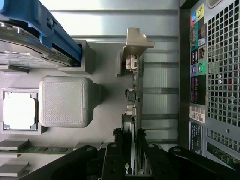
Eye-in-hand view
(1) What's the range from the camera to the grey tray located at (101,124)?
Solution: Approx. 221 mm
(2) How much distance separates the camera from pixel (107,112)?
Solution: Approx. 221 mm
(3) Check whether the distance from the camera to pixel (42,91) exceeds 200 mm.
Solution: No
